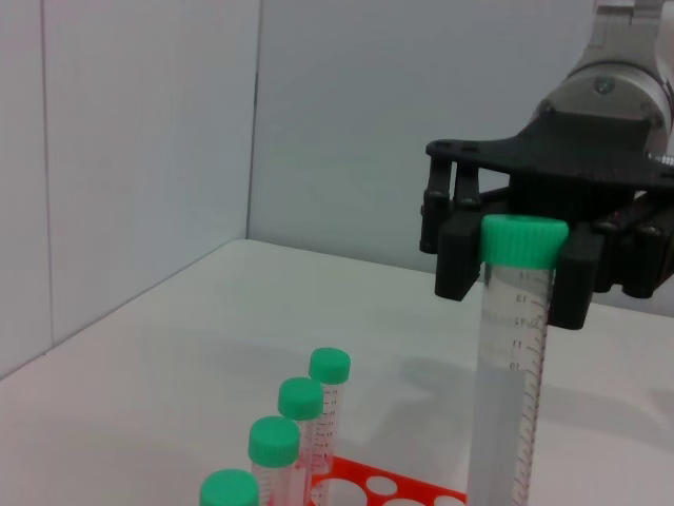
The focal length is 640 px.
### Which is the closer of the two, the spot at pixel column 77, row 369 or the spot at pixel column 352, row 131?
The spot at pixel column 77, row 369.

### Which is the closer of the two, the spot at pixel column 52, row 224 or the spot at pixel column 397, row 49?
The spot at pixel column 52, row 224.

### Find the distance between the spot at pixel column 413, row 435 and the camera.
47.5 centimeters.

### How much is the distance from the spot at pixel column 397, row 49 to the spot at pixel column 413, row 435?
49.1 centimeters.

### distance camera the spot at pixel column 115, row 374
50.7 centimeters.

